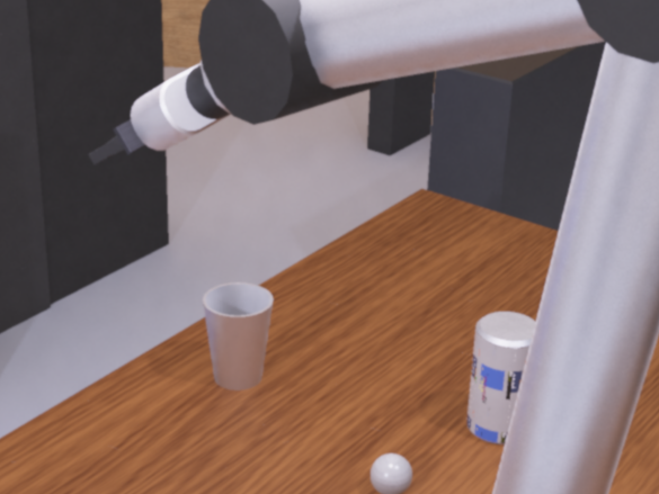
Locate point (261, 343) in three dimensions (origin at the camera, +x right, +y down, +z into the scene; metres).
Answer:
(-0.071, 0.102, 1.331)

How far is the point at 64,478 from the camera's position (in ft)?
3.952

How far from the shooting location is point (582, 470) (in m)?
0.775

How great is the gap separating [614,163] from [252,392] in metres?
0.741

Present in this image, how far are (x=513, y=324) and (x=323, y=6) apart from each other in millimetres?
535

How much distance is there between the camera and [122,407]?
1313mm

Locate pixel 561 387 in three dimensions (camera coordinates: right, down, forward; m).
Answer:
(0.138, 0.084, 0.747)

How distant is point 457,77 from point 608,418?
141.2cm

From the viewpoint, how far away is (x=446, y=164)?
7.178 feet

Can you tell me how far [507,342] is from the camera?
47.95 inches

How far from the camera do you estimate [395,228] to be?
1.711 meters

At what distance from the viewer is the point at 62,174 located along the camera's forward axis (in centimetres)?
278.5

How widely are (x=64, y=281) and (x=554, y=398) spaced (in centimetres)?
226.1

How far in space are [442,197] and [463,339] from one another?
394 millimetres

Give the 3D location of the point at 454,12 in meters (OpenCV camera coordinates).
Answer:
(0.071, -0.134, 0.718)

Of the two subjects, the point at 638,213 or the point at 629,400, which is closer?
the point at 638,213

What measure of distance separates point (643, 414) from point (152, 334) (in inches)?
63.71

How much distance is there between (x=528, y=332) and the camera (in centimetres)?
123.4

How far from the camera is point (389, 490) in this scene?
3.854ft
